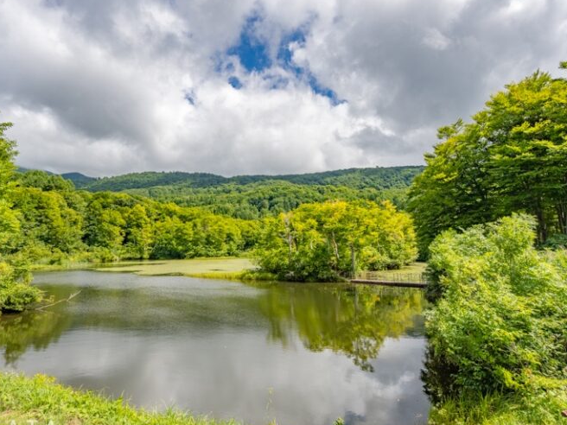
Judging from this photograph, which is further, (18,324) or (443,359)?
(18,324)

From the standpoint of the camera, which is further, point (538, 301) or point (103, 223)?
point (103, 223)

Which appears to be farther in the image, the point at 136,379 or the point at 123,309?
the point at 123,309

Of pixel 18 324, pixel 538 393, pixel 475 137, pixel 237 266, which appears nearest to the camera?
pixel 538 393

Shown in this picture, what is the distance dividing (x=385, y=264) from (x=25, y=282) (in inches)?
1361

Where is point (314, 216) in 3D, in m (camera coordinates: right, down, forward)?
(3.07, 0.34, 35.78)

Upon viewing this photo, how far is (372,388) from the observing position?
993cm

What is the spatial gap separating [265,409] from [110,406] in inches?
151

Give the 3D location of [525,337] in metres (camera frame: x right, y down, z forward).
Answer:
(4.52, 2.34, 6.76)

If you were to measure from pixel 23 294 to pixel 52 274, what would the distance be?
24163 mm

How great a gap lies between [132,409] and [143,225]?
232ft

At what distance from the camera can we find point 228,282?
33243 mm

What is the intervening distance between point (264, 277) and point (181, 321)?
19018mm

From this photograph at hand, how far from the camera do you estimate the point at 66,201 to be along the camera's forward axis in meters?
69.0

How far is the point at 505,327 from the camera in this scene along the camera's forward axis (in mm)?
6912

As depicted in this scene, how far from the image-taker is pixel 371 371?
438 inches

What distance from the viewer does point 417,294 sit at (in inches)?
996

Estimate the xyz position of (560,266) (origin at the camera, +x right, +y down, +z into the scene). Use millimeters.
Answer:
(6527, 1255, 8518)

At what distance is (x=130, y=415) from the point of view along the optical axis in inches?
236

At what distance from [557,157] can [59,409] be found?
1925cm

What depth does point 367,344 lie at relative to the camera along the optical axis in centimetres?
1400

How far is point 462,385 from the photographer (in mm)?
8970

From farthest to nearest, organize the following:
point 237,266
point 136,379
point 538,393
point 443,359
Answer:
point 237,266, point 443,359, point 136,379, point 538,393
